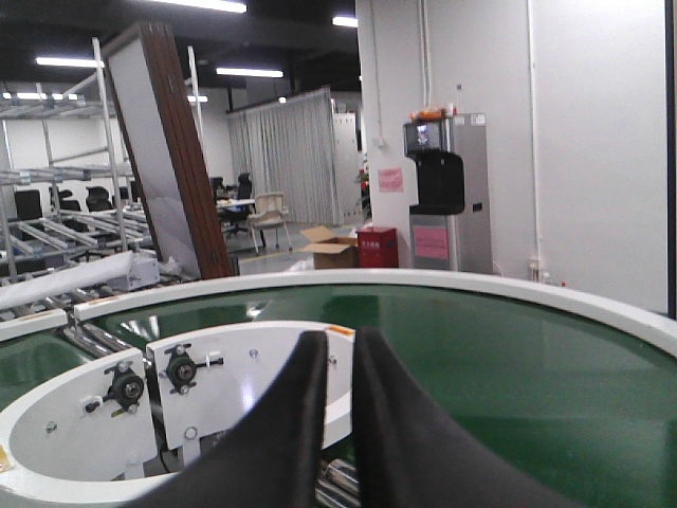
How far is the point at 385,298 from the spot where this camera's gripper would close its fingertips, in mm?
1344

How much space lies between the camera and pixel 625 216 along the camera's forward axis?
3186 mm

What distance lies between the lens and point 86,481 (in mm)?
947

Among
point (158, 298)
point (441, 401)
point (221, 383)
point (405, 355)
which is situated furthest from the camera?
point (158, 298)

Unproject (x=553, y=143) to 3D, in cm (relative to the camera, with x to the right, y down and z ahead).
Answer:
(137.8, -60.4, 340.6)

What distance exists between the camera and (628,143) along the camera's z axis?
3.108 metres

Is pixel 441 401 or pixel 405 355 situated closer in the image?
pixel 441 401

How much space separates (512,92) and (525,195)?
69.7 centimetres

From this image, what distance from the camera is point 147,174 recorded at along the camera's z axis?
2.271 meters

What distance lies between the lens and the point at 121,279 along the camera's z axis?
196.9cm

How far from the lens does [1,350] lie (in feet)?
4.208

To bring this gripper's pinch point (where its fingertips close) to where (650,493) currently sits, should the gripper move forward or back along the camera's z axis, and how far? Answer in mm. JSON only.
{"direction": "forward", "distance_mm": 451}

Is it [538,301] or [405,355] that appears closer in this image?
[405,355]

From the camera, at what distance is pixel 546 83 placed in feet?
11.099

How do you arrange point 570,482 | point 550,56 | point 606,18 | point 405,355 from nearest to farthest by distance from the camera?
point 570,482 < point 405,355 < point 606,18 < point 550,56

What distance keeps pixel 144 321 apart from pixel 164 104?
911 millimetres

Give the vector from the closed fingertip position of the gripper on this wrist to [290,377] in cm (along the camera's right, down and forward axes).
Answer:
(-0.9, -0.4, -2.3)

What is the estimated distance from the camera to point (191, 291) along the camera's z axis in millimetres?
1649

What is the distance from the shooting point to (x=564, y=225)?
11.311 ft

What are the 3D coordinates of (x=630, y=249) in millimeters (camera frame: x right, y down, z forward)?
(1758, 74, 3202)

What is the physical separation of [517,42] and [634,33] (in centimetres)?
71.5

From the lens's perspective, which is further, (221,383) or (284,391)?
(221,383)

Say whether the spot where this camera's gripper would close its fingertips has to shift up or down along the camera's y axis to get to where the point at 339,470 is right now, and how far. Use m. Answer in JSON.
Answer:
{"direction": "down", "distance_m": 0.269}

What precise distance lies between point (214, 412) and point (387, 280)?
668mm

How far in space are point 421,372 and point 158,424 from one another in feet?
1.850

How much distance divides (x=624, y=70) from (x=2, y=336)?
3.267 m

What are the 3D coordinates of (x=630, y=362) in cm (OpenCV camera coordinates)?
(49.6, 21.4, 90.3)
